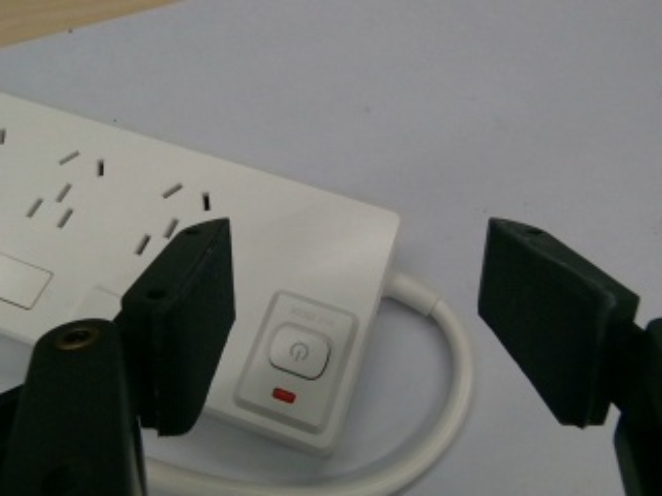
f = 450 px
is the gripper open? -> Yes, it's open.
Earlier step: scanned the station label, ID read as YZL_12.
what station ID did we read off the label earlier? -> The station ID was YZL_12.
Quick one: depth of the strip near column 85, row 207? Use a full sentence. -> The camera depth at the strip near column 85, row 207 is 16.2 centimetres.
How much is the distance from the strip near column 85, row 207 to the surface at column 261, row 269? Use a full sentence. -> The real-world distance between the strip near column 85, row 207 and the surface at column 261, row 269 is approximately 7.0 centimetres.
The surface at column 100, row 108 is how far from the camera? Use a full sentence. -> The camera depth at the surface at column 100, row 108 is 21.3 centimetres.
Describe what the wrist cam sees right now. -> A white power strip with a cable lies on a pale surface, partly cut off at the left edge. Two dark gripper fingers reach in from the lower left and right, with the left one overlapping the strip. Nothing appears to be held between them.
